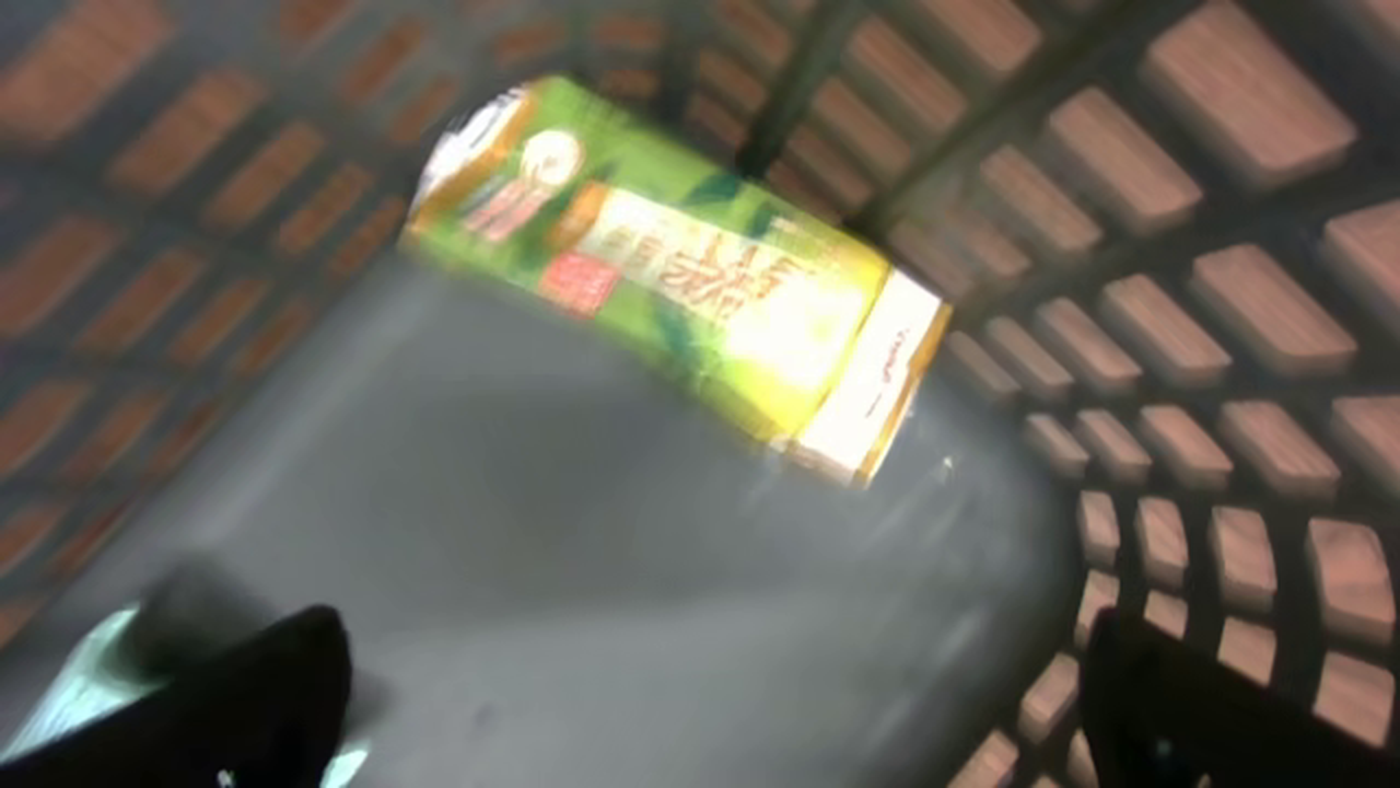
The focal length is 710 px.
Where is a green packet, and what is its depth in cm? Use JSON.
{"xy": [572, 206], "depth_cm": 18.6}
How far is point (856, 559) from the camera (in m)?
0.233
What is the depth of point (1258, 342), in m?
0.117
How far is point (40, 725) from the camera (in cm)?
19.4
